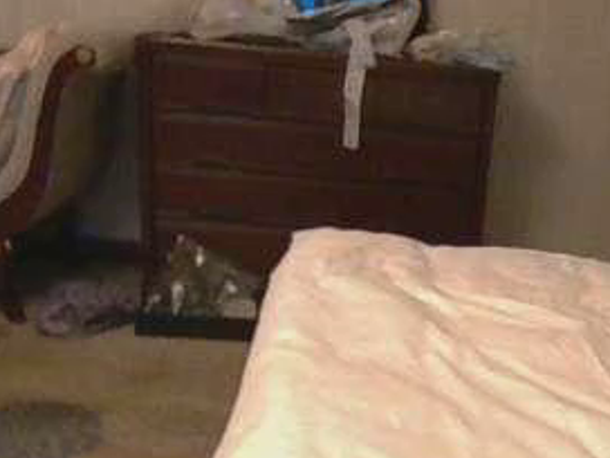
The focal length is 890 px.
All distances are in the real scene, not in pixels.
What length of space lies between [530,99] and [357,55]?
0.89 metres

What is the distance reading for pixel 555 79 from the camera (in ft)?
11.45

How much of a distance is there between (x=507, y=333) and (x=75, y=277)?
2.44 m

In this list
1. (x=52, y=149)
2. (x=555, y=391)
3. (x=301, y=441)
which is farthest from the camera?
(x=52, y=149)

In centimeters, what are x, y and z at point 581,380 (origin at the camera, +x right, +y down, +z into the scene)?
(33.5, 18.2, 103.0)

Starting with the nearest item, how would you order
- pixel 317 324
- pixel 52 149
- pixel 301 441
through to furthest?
pixel 301 441
pixel 317 324
pixel 52 149

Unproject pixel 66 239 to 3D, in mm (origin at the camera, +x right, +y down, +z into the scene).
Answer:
(-917, 52, 3689)

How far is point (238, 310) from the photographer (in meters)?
3.02

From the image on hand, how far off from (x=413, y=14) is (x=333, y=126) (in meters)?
0.47

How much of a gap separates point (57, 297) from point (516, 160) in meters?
1.80

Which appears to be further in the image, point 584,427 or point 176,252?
point 176,252

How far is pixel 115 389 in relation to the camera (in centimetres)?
249.1

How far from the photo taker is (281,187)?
3.11 m

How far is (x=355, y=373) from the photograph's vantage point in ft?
3.36

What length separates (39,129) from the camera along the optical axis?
2.86m

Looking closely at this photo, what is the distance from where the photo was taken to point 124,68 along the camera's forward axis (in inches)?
120.96

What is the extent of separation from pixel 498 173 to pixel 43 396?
1.98m

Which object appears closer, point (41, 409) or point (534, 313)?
point (534, 313)

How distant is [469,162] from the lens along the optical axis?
3057 millimetres

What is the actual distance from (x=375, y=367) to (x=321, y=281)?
0.33 meters

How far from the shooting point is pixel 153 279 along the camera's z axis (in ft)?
10.26

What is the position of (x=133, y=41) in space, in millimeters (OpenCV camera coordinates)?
(-531, -587, 3064)
